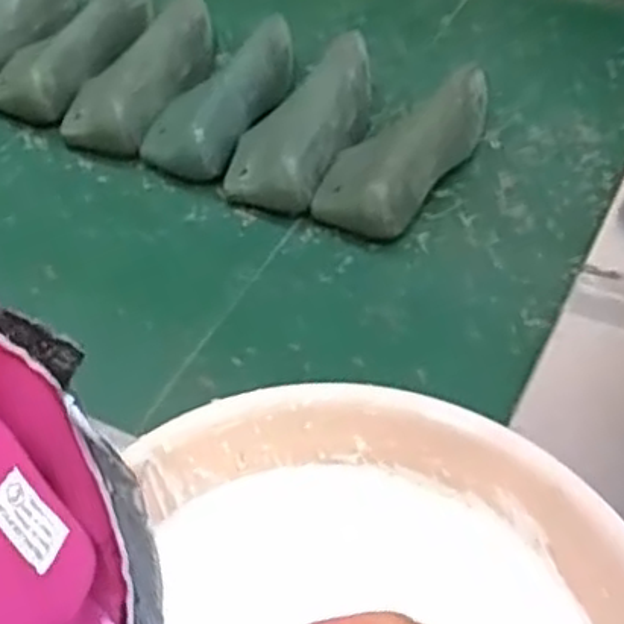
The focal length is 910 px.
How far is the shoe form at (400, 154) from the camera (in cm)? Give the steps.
Opposite edges: (481, 68), (340, 229)
Actual size ≈ 19.3 cm
Size in the image = √((481 - 340)² + (229 - 68)²) = 214 px
Distance from the camera = focal length × actual size / size in the image = 910 × 19.3 / 214 = 82.1 cm
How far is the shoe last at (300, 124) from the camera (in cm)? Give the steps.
Opposite edges: (361, 33), (230, 201)
Actual size ≈ 20.0 cm
Size in the image = √((361 - 230)² + (201 - 33)²) = 213 px
Distance from the camera = focal length × actual size / size in the image = 910 × 20.0 / 213 = 85.4 cm
